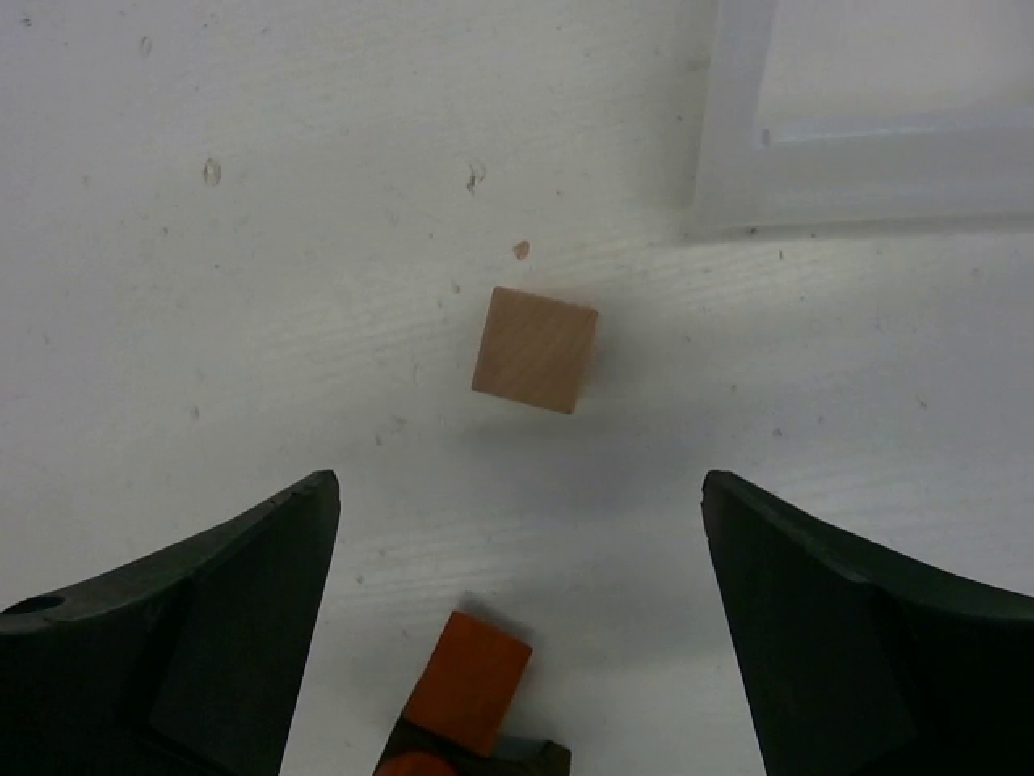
Let me know whether the light tan cube exceeds 50 millimetres in width. (Y/N)

N

From where the camera stands, is the white plastic tray or the orange-brown block closer?

the white plastic tray

